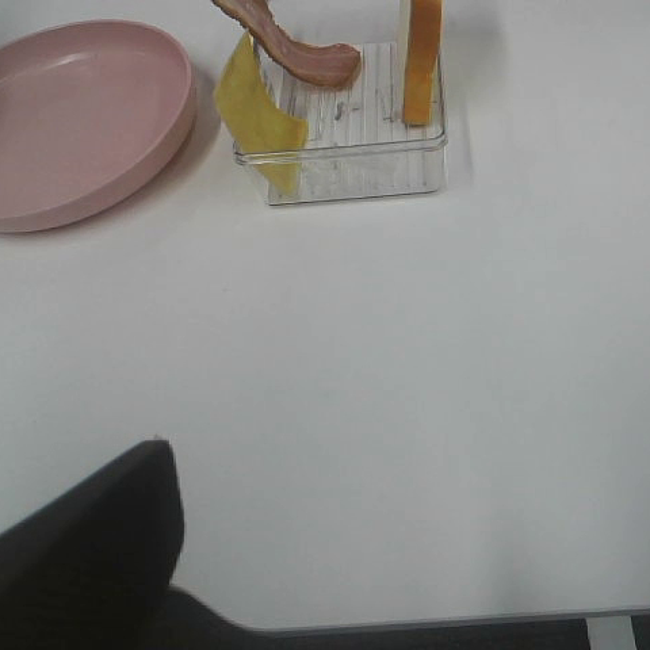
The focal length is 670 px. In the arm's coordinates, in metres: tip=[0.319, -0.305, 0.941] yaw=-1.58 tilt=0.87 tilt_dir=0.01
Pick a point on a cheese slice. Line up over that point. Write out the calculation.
Cheese slice: at (419, 41)
Where the gripper would land: (423, 595)
Error right in the image ≈ -0.002 m
Error up in the image ≈ 0.320 m
Image right, in the arm's axes = (cos(yaw), sin(yaw)) = (cos(-1.58), sin(-1.58)) = (-0.009, -1.000)
Image up, in the arm's axes = (-sin(yaw), cos(yaw)) = (1.000, -0.009)
Move = error right × image right + error up × image up = -0.002 × (-0.009, -1.000) + 0.320 × (1.000, -0.009) = (0.320, -0.001) m
Target = tip + move = (0.319, -0.305) + (0.320, -0.001) = (0.639, -0.306) m
Distance to move = √(0.320² + (-0.001)²) = 0.320 m
Lined up already (within 0.02 m)? 0.320 ≥ 0.02, so no
